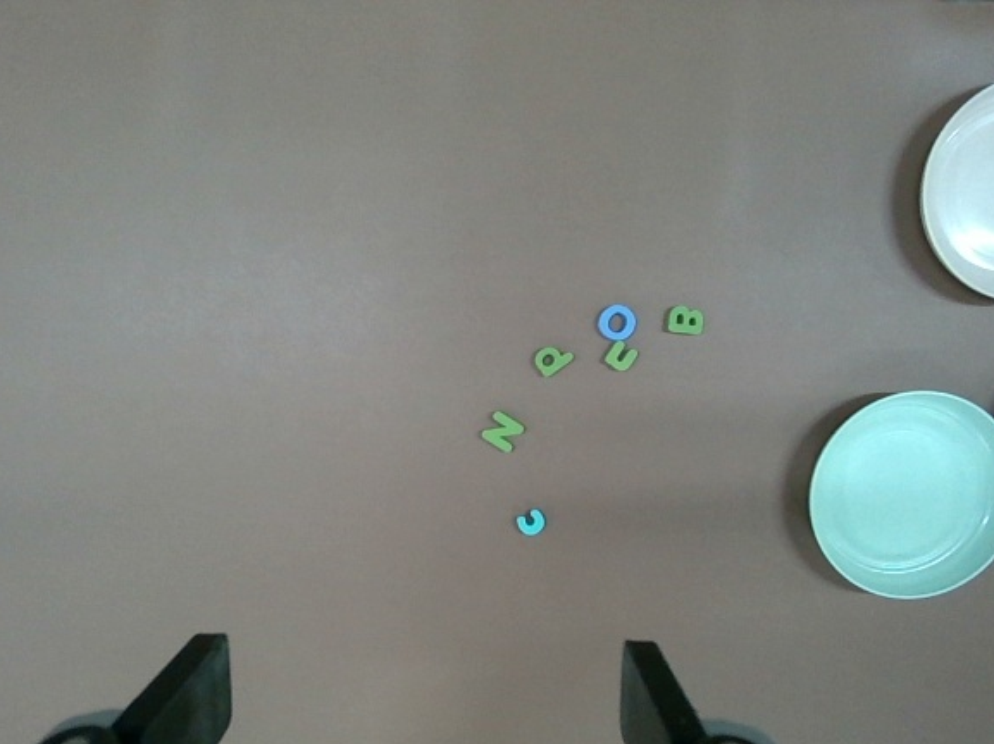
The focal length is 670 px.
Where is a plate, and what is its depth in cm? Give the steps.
Location: (913, 481)
Opposite edges: (912, 391), (912, 596)
Size in pixels = 596 - 391 = 205 px
Actual size ≈ 19.6 cm
Distance = focal length * actual size / size in pixels = 670 * 19.6 / 205 = 64.1 cm
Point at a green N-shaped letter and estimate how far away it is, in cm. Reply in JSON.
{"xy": [510, 429], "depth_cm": 63.7}
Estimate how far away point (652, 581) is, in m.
0.654
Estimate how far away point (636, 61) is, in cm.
60.5
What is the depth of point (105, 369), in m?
0.631
